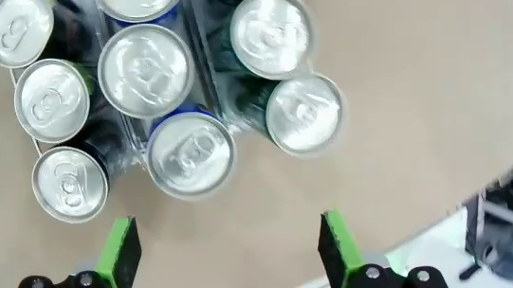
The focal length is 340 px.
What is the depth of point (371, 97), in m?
0.367
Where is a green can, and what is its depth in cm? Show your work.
Pixel: (299, 112)
Endpoints: (286, 81), (291, 154)
Apparent span = √((291 - 286)² + (154 - 81)²) = 73 px
Physical span ≈ 4.4 cm
Depth = focal length × physical span / apparent span = 340 × 4.4 / 73 = 20.5 cm
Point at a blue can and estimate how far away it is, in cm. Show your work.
Pixel: (192, 154)
Endpoints: (151, 177), (227, 130)
Apparent span = √((227 - 151)² + (177 - 130)²) = 89 px
Physical span ≈ 5.1 cm
Depth = focal length × physical span / apparent span = 340 × 5.1 / 89 = 19.5 cm
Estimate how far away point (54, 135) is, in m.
0.192
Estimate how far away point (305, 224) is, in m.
0.375
